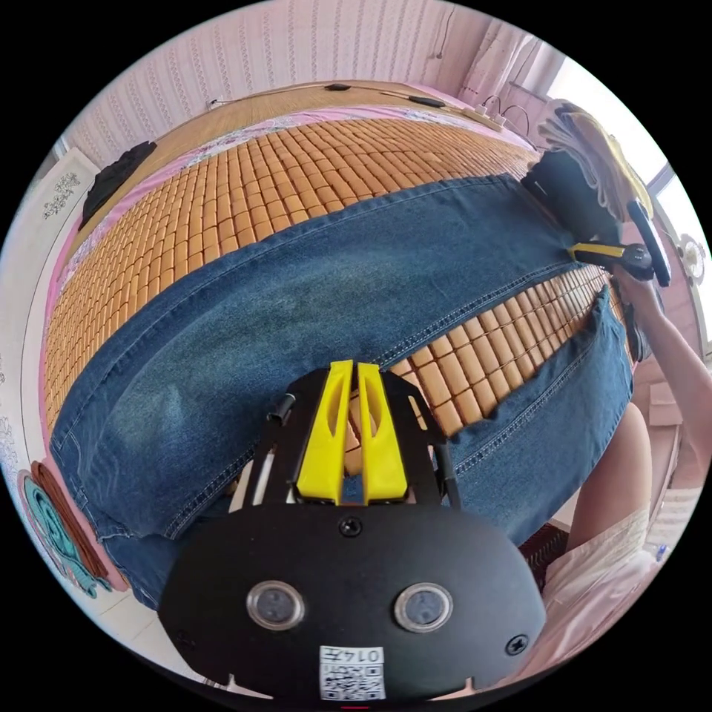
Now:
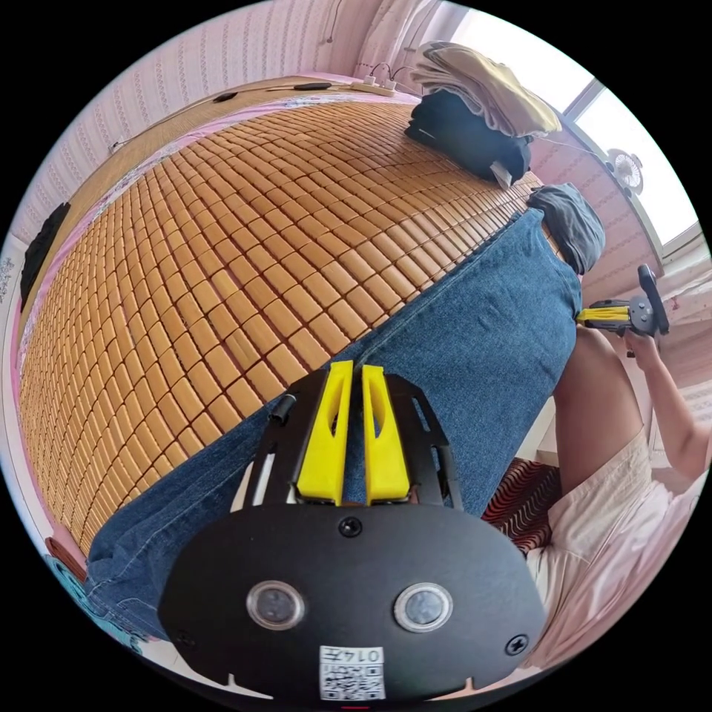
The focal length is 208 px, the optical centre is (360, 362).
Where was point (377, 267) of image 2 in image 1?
[503, 323]
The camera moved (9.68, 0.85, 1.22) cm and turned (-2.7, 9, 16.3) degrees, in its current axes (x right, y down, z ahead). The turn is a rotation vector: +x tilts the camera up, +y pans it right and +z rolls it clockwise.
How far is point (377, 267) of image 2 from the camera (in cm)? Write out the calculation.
In image 1: (503, 323)
Lens distortion: too large to triangulate
Estimated depth ≈ 22.0 cm
